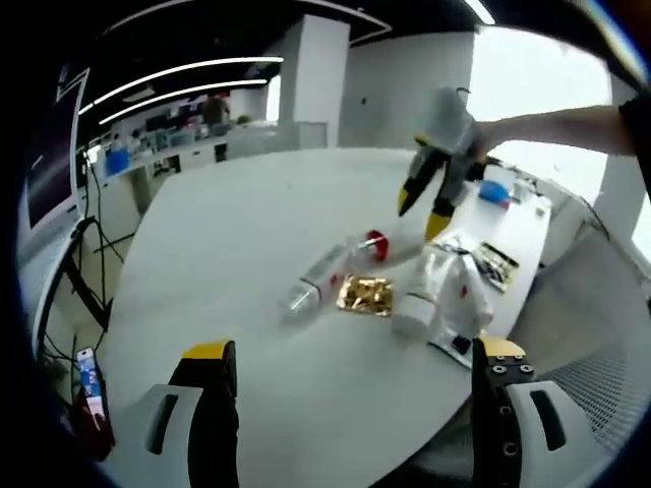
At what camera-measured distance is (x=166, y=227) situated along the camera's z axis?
348 mm

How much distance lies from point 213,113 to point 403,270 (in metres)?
4.21

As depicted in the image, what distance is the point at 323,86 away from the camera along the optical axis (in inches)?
84.86

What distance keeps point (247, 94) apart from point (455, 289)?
18.158 feet

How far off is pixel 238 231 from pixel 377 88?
3.13 meters

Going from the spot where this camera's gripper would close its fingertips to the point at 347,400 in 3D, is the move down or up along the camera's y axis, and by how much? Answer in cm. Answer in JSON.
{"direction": "down", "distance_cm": 7.7}

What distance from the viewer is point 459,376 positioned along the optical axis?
0.17 metres

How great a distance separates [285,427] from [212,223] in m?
0.39

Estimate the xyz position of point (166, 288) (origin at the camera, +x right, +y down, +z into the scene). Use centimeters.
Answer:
(-25.4, 5.3, 22.1)

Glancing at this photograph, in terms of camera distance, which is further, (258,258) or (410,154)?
(410,154)

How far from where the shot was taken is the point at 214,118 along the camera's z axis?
2724mm

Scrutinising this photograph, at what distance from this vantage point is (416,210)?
1.591 ft

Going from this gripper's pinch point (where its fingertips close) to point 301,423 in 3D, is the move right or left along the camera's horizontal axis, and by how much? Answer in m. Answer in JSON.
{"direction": "left", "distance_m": 0.034}

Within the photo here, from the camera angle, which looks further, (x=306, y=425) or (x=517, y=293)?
(x=517, y=293)

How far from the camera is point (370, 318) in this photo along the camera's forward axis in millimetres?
230

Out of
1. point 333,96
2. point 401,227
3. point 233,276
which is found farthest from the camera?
point 333,96

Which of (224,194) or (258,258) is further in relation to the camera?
(224,194)

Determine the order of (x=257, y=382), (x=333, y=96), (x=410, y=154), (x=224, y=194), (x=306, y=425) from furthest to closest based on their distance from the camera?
(x=333, y=96)
(x=410, y=154)
(x=224, y=194)
(x=257, y=382)
(x=306, y=425)

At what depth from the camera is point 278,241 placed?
13.30 inches

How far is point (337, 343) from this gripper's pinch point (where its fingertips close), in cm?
8.7

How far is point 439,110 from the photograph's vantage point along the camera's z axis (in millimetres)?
173

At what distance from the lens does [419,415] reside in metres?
0.14

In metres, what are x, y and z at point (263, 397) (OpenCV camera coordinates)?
(-0.071, 0.125, 0.144)

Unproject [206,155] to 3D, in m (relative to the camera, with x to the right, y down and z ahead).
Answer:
(-1.403, -0.959, 1.672)

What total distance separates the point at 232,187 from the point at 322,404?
596mm

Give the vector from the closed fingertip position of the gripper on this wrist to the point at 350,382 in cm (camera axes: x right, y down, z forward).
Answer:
(0.6, 6.7, 4.2)

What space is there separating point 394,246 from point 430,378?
192mm
